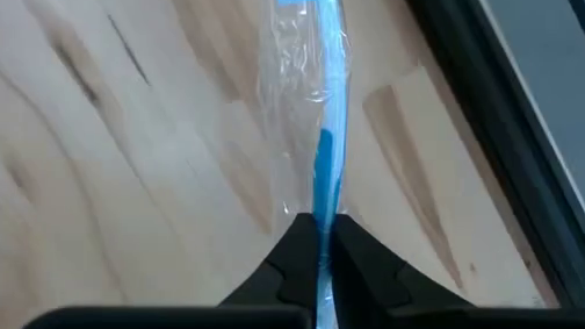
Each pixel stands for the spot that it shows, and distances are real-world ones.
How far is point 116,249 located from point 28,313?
3.6 centimetres

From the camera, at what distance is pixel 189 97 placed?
153mm

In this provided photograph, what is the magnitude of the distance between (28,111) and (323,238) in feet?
0.393

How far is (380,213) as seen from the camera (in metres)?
0.173

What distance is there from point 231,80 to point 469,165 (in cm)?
12.3

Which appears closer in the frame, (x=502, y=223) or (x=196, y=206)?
(x=196, y=206)

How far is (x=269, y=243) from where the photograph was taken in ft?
0.518

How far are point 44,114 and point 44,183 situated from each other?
0.025 m

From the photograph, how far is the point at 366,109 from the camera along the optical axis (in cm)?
17.4

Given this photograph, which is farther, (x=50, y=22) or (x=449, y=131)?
(x=449, y=131)

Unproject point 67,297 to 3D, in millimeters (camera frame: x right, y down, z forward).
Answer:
(-82, 48, 136)

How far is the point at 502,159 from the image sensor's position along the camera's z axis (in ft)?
0.610

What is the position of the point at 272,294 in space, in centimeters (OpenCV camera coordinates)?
(-0.3, 2.1, 6.1)

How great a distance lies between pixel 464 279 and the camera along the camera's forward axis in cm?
18.3

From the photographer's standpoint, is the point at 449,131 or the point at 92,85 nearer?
the point at 92,85

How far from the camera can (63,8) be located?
14.2 centimetres

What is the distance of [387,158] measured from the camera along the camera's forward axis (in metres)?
0.176
